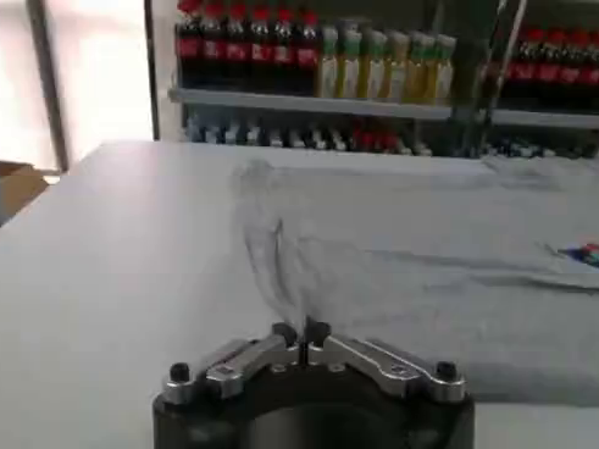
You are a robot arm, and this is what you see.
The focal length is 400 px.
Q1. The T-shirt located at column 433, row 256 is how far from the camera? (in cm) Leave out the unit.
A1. 31.2

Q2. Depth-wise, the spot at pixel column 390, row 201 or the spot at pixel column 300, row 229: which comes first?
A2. spot at pixel column 300, row 229

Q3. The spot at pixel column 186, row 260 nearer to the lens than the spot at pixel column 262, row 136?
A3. yes

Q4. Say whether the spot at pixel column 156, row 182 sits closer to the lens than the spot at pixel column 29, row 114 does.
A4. yes

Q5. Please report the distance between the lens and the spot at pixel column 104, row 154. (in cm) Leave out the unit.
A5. 47.6

